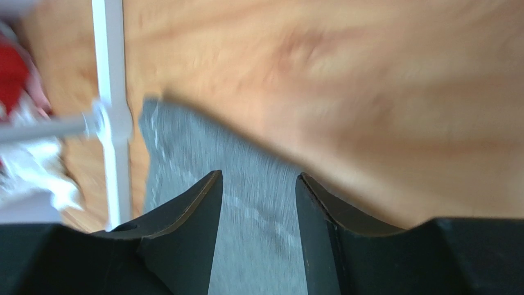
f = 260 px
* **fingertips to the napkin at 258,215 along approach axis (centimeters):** 1.3
